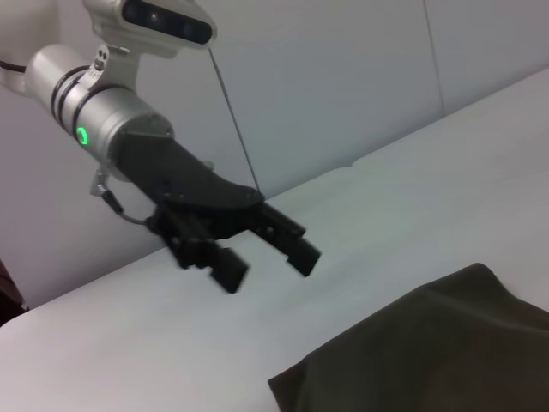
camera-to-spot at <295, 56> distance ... 33.3 inches
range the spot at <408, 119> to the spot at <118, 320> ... 24.0 inches
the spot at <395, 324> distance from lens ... 18.1 inches
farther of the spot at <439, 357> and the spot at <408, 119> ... the spot at <408, 119>
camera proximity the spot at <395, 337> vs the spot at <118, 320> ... the spot at <395, 337>
